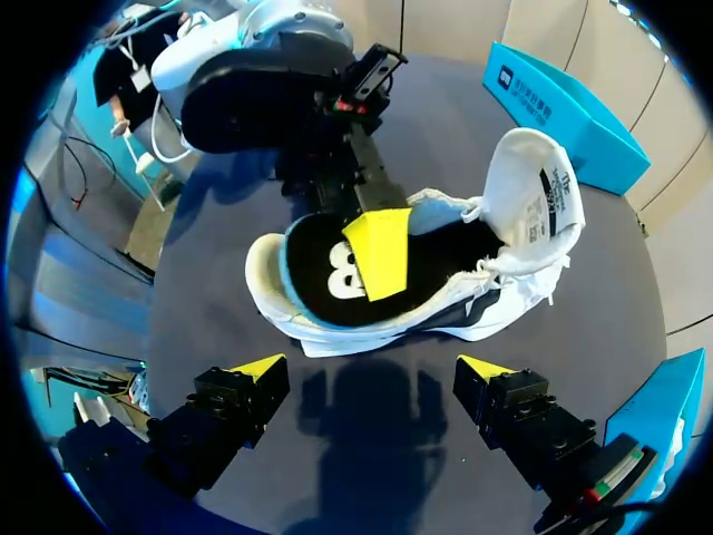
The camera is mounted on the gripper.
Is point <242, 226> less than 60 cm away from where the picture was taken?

Yes.

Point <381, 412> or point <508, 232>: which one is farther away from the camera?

Point <381, 412>.

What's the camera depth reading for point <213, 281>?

About 23.3 cm.

